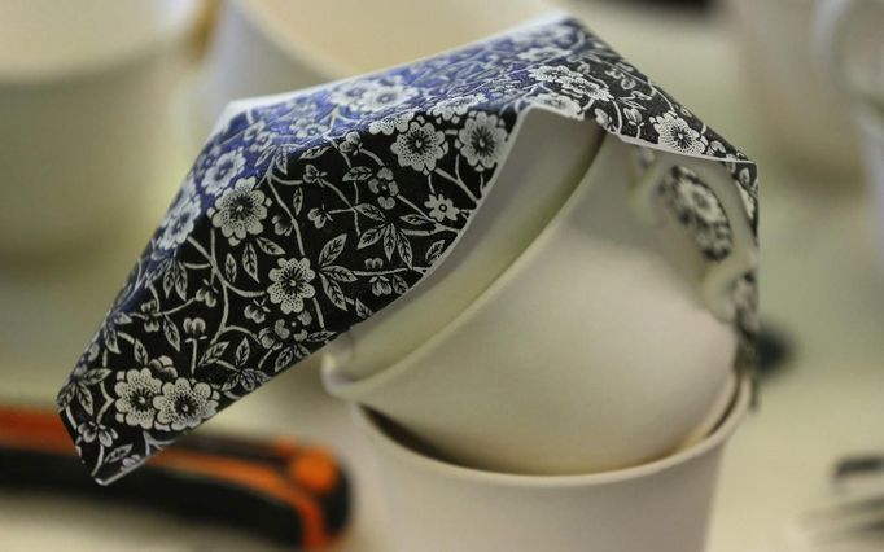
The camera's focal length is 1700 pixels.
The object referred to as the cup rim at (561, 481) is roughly 79 millimetres long.
